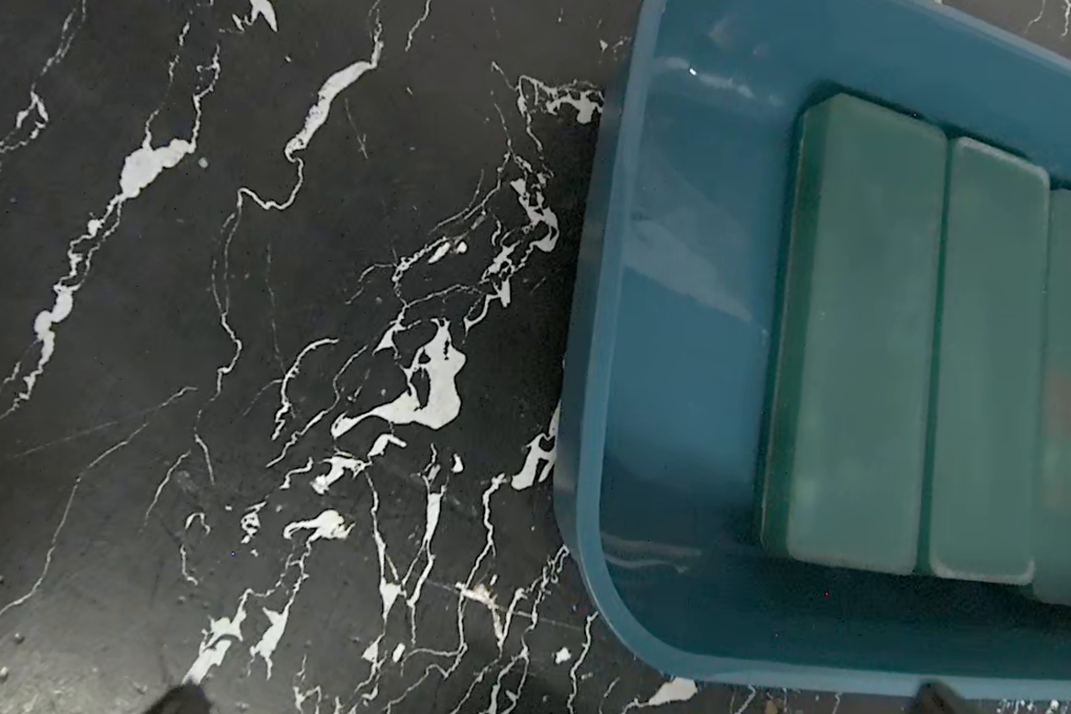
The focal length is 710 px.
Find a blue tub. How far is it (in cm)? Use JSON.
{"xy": [763, 30], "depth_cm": 29.7}
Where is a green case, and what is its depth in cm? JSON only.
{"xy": [854, 332], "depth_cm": 31.0}
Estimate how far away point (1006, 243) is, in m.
0.340
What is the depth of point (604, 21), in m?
0.318
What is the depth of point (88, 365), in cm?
24.1
